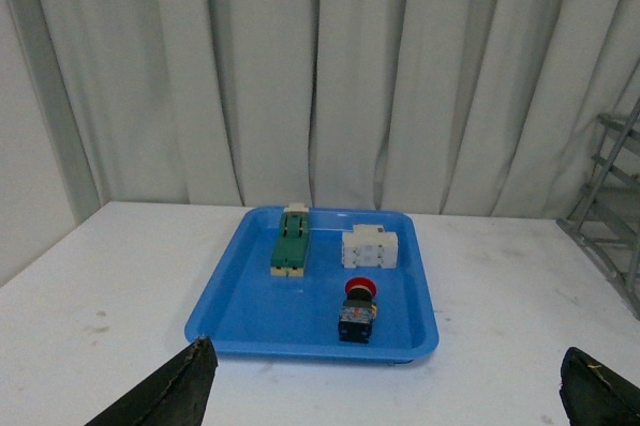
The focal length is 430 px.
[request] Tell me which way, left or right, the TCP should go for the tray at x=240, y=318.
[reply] left
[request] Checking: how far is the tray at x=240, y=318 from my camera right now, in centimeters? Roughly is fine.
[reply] around 50 centimetres
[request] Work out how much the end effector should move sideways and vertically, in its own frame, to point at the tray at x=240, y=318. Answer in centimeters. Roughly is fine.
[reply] left by 13 centimetres, then down by 25 centimetres
